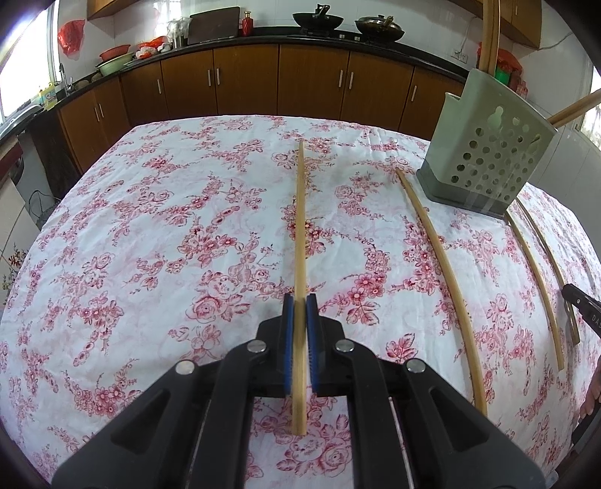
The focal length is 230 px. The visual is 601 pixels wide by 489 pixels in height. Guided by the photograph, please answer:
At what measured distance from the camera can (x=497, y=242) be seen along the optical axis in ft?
0.589

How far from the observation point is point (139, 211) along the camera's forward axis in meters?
0.171

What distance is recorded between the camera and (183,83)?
103.1 cm

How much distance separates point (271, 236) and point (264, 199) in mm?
40

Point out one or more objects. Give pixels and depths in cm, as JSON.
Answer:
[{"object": "floral tablecloth", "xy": [150, 245], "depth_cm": 15.0}, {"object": "long bamboo chopstick", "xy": [299, 233], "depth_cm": 16.3}]

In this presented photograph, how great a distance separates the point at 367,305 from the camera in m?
0.134

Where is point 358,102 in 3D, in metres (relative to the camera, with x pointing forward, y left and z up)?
(1.129, -0.344, 0.835)

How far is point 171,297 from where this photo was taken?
126 millimetres

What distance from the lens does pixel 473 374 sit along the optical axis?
3.92 inches

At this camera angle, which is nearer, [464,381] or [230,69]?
[464,381]

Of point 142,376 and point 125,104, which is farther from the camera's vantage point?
point 125,104

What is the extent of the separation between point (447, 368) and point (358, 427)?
10.5cm

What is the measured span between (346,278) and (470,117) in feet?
0.567

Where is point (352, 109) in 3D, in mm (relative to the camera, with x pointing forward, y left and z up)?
(1173, -313, 803)

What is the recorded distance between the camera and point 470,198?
0.196m

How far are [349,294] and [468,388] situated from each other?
0.352ft

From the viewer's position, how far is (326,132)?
0.280 meters

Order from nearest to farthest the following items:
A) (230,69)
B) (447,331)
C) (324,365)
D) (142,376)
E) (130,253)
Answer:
(324,365)
(142,376)
(447,331)
(130,253)
(230,69)
